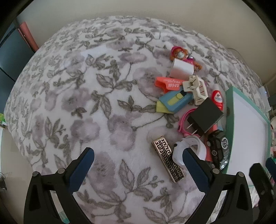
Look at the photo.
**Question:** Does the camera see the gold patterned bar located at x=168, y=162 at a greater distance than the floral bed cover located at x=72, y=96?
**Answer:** no

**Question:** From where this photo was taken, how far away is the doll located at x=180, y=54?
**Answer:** 19.5 cm

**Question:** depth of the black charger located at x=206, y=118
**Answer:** 13.9 cm

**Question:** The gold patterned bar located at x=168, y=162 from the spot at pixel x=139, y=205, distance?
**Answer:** 9.4 cm

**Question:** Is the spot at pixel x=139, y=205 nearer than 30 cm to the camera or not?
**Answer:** yes

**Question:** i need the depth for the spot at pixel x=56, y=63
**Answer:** 23.9 cm

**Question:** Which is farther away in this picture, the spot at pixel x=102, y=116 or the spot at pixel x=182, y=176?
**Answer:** the spot at pixel x=102, y=116

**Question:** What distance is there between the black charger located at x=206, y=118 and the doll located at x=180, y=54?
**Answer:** 15.7 cm

